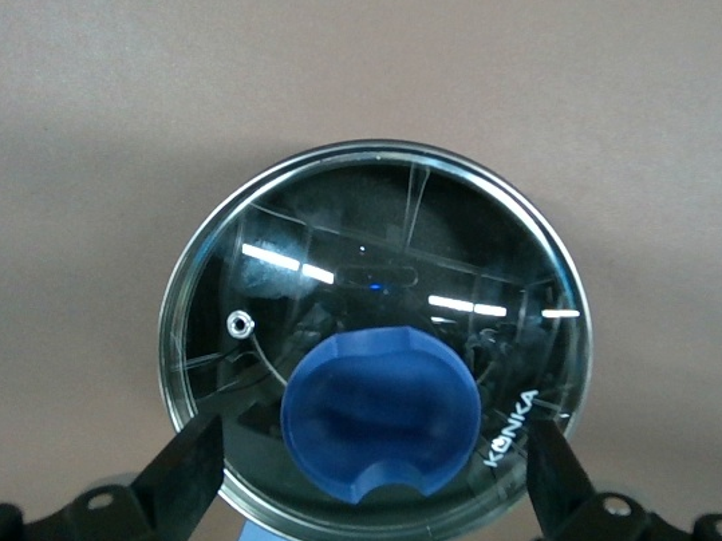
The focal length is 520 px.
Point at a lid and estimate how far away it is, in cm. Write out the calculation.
Position in the image: (375, 314)
Endpoints: (261, 176), (493, 518)
Size in pixels = √((493 − 261)² + (518 − 176)²) = 413 px
Real size ≈ 17.3 cm
Distance from the camera = focal length × real size ÷ size in pixels = 520 × 17.3 ÷ 413 = 21.8 cm
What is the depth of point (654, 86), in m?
0.28
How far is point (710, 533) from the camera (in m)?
0.10
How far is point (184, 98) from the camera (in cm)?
26.7
